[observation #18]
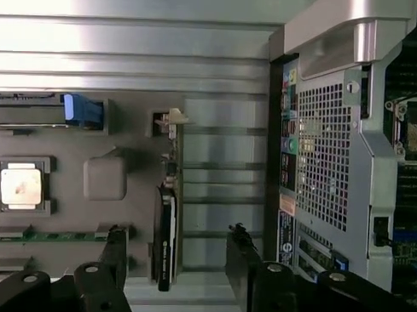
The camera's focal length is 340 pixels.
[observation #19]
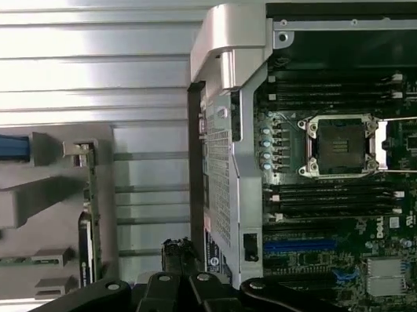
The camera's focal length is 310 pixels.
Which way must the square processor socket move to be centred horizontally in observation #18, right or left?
right
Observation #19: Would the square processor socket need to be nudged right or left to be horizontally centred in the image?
left
